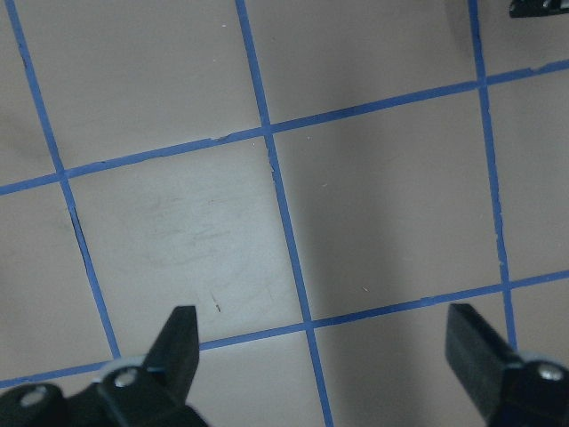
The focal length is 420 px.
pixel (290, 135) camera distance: 46.1 centimeters
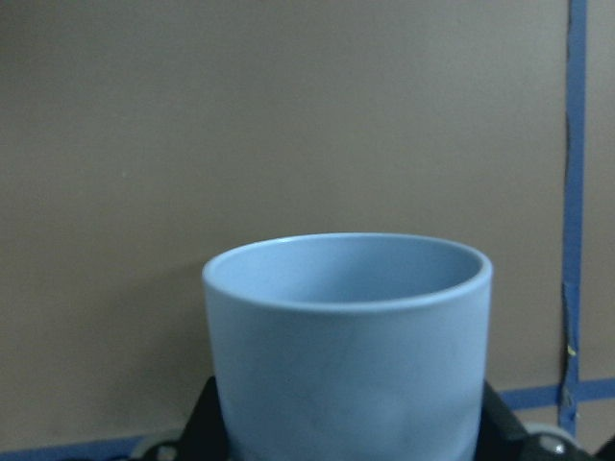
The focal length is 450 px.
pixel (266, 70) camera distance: 16.7 centimeters
